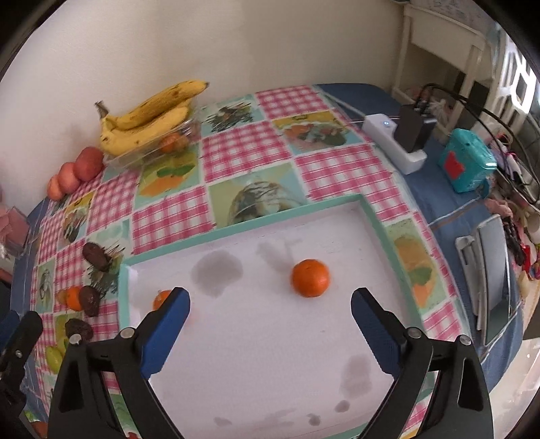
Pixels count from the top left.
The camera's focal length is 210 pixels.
Prompt: The spot at 383,318 or the spot at 133,194, which one's closer?
Response: the spot at 383,318

Prompt: what depth is the spot at 150,178 at
Round it.
Response: 11 inches

Prompt: is the spot at 313,381 closer than 10 inches to the camera
Response: yes

Prompt: Camera-to-spot at 317,353 range? Round it.
Response: 7 inches

